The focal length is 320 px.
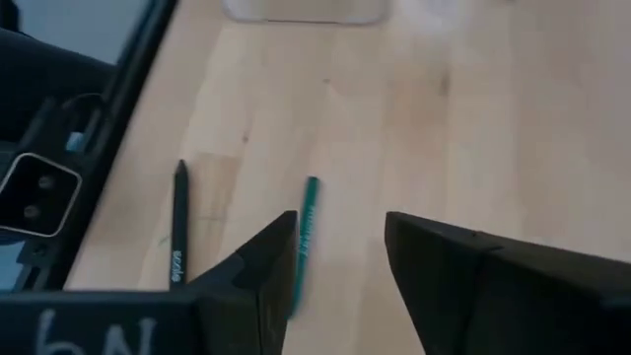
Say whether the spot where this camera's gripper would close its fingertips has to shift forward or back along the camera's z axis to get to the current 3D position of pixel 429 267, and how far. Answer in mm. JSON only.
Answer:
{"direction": "back", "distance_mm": 29}

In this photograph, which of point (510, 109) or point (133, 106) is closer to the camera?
point (510, 109)

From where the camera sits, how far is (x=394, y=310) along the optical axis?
0.190 meters

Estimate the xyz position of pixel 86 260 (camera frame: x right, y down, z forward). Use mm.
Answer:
(-151, 55, 211)

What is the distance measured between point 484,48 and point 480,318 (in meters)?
0.256

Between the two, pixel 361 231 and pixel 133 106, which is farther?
pixel 133 106

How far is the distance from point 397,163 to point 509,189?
75mm

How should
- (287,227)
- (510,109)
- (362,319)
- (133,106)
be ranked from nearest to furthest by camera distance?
1. (287,227)
2. (362,319)
3. (510,109)
4. (133,106)

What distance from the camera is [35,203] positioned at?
187mm

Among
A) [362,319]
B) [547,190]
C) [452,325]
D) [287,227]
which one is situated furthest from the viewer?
[547,190]

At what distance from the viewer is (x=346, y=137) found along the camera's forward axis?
23.2cm

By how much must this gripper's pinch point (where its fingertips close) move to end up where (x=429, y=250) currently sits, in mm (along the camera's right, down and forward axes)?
(18, 0, -29)

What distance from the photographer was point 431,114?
235 mm

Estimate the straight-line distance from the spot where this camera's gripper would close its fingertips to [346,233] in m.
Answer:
0.100

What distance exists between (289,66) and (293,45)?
22mm

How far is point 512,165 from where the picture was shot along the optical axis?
21.8 cm

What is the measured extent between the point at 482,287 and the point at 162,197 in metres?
0.214

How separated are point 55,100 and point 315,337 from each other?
22.7cm

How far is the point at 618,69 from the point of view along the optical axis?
0.240m

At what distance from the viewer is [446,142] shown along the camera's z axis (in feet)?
0.743

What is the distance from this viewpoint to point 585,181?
0.693 feet

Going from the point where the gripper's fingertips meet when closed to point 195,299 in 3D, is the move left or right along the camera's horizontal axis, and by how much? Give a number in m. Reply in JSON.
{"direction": "left", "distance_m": 0.023}

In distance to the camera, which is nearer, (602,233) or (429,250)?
(429,250)

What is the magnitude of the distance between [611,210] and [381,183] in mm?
148

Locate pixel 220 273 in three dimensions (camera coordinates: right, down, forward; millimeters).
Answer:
(-19, 20, 66)

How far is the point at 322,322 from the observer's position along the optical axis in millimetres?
190

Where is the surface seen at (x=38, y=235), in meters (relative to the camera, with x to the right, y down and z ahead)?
(-0.165, 0.034, 0.190)
